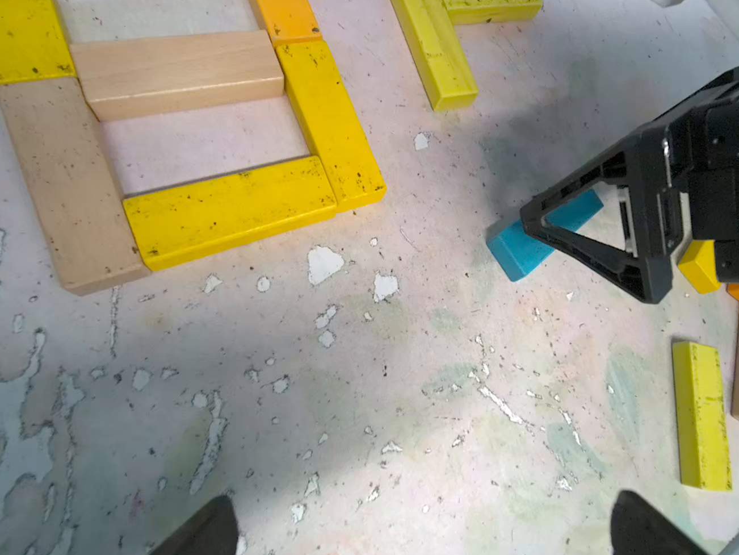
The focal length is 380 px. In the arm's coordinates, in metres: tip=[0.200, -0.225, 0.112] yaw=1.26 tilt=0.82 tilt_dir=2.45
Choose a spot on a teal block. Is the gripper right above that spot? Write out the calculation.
Teal block: pixel (521, 255)
Going straight down, the gripper lands at: (347, 449)
Gap right in the image ≈ 0.091 m
Gap up in the image ≈ 0.095 m
Image right, in the arm's axes = (cos(yaw), sin(yaw)) = (cos(1.26), sin(1.26)) = (0.306, 0.952)
Image up, in the arm's axes = (-sin(yaw), cos(yaw)) = (-0.952, 0.306)
Move = gap right × image right + gap up × image up = 0.091 × (0.306, 0.952) + 0.095 × (-0.952, 0.306) = (-0.063, 0.116) m
New position = tip + move = (0.200, -0.225) + (-0.063, 0.116) = (0.137, -0.109) m
Length of the move = √((-0.063)² + 0.116²) = 0.132 m
Lined up (within 0.02 m)? 0.132 ≥ 0.02, so no
